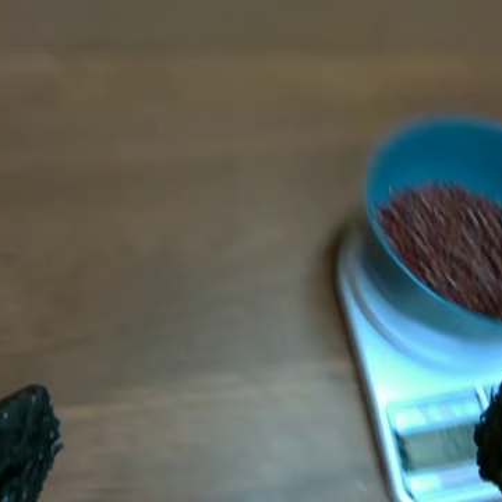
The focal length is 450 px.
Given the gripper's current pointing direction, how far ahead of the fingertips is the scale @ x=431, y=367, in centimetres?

17.6

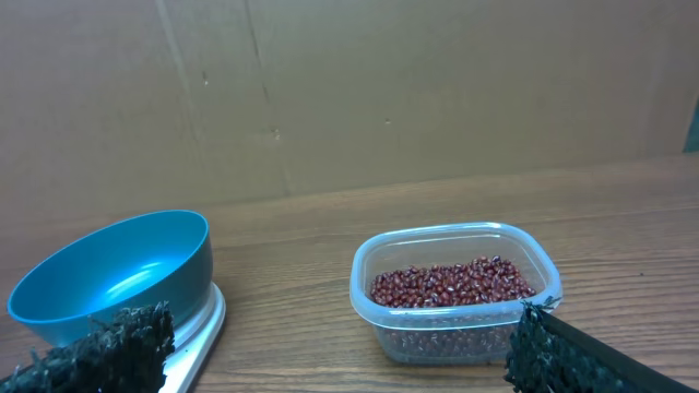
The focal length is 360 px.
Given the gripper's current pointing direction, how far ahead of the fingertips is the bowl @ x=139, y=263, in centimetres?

25.9

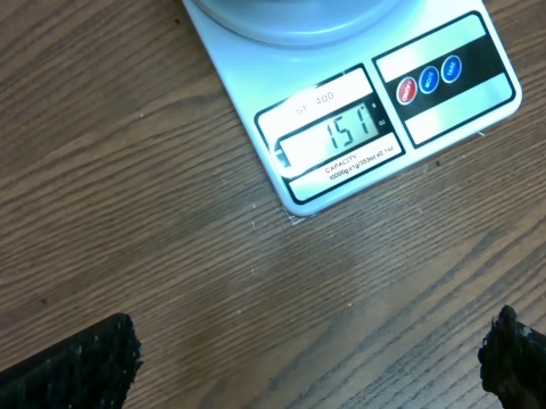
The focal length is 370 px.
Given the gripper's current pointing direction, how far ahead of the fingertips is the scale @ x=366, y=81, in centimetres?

14.3

